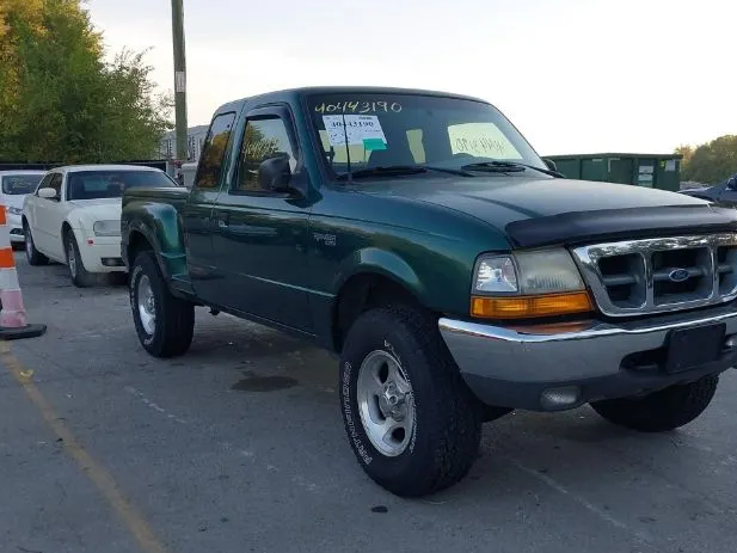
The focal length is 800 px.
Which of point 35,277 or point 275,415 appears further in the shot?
point 35,277

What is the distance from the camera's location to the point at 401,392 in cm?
370

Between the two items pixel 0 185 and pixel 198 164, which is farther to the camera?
pixel 0 185

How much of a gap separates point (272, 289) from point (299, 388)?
45.8 inches

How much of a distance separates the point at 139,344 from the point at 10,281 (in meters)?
1.41

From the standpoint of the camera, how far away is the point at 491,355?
10.3 feet

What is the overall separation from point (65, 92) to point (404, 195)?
71.5ft

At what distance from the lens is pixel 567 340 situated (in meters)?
3.07

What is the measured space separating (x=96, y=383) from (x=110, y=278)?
545 centimetres

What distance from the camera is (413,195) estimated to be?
3.82m

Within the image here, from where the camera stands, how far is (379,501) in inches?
144

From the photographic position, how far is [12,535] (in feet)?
11.2

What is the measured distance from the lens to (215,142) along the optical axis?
18.3 ft

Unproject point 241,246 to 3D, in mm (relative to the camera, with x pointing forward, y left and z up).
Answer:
(4975, 775, 182)

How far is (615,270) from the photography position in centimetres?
331

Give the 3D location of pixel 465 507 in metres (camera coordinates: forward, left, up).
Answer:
(3.56, -0.44, -1.04)

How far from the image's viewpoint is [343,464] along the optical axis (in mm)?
4144

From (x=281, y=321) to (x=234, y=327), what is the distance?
325 centimetres

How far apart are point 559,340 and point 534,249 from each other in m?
0.39

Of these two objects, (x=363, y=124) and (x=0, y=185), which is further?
(x=0, y=185)

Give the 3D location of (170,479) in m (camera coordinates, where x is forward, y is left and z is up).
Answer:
(3.98, 0.98, -1.01)

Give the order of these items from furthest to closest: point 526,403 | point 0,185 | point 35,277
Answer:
point 0,185
point 35,277
point 526,403

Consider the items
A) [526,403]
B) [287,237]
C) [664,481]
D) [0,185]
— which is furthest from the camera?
[0,185]
